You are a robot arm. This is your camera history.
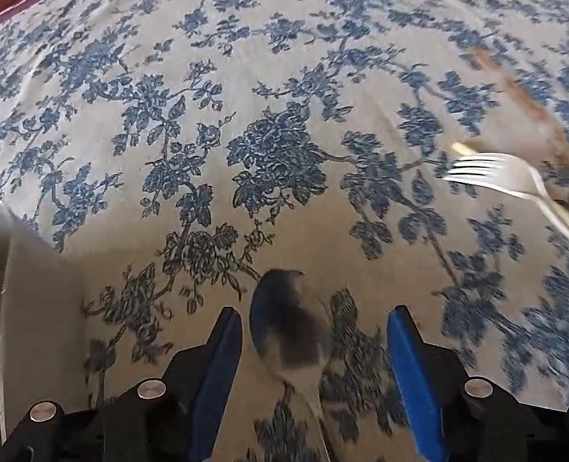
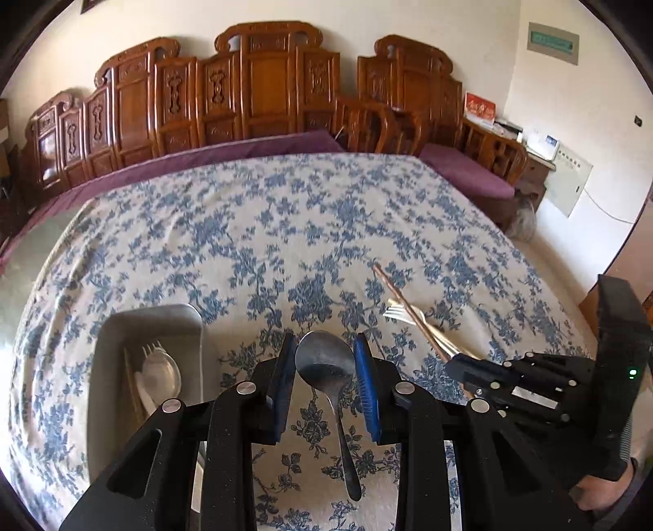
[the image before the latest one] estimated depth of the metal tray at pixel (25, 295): 12 centimetres
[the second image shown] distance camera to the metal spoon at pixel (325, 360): 12 centimetres
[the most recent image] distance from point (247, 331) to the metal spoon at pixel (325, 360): 15 centimetres
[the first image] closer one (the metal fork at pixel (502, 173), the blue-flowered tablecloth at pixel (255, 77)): the metal fork
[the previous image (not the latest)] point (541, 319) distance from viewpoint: 13 centimetres
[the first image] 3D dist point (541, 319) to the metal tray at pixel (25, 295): 20 centimetres
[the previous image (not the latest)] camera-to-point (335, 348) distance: 14 centimetres
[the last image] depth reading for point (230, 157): 85 centimetres
